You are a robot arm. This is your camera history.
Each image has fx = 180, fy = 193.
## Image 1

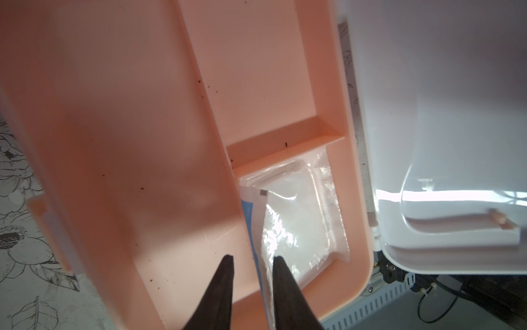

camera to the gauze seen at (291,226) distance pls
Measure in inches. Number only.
5.3
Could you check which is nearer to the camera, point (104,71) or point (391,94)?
point (104,71)
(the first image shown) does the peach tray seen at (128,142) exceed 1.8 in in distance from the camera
Yes.
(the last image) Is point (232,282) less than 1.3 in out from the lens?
No.
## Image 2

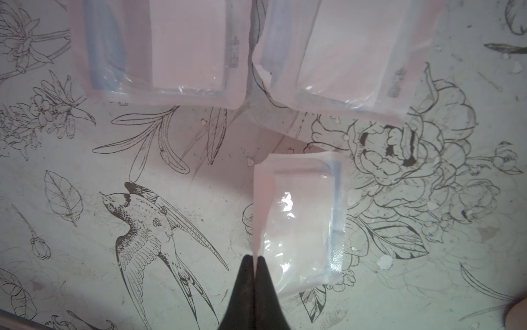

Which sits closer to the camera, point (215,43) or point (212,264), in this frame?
point (215,43)
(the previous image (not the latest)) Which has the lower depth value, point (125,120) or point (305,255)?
point (125,120)
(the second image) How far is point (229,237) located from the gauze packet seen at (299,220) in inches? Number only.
2.3
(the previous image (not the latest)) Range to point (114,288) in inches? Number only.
3.8
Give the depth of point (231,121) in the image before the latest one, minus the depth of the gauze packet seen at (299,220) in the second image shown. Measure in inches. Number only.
-0.9
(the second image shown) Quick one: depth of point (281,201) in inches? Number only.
5.3
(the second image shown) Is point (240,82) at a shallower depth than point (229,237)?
Yes.
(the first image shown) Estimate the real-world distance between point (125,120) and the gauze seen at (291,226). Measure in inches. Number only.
4.7
